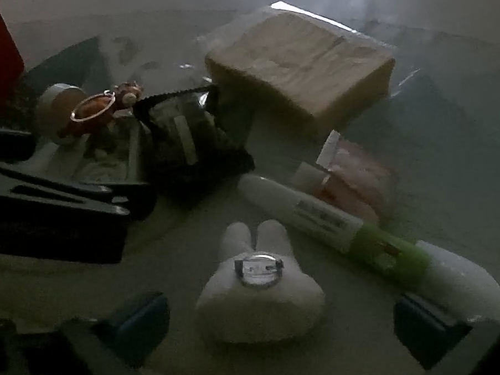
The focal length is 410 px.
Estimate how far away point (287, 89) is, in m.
0.229
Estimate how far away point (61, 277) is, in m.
0.195
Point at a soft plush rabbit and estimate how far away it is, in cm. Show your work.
Location: (259, 294)
Opposite edges: (206, 284), (315, 280)
Span in the image = √((315 - 206)² + (284 - 280)²) = 109 px
True span ≈ 4.5 cm
Distance from the camera = focal length · true span / span in the image = 410 · 4.5 / 109 = 16.9 cm
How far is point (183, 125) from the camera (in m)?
0.211
